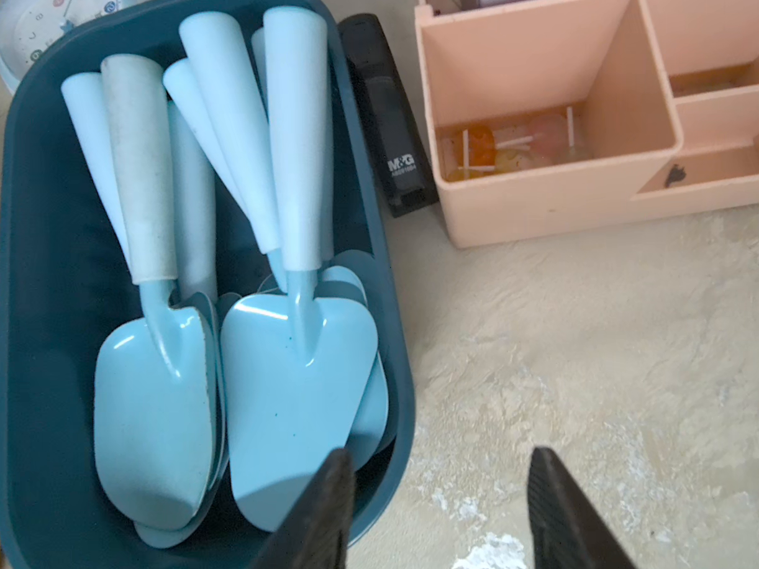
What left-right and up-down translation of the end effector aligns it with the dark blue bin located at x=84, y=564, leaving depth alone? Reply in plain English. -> Adjust 140 millimeters left and 89 millimeters down.
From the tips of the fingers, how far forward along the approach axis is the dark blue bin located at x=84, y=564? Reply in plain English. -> Close to 30 millimeters.
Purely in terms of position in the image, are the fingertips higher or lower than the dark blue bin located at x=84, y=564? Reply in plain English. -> The fingertips are higher in the image.
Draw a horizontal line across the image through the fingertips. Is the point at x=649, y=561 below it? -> Yes.
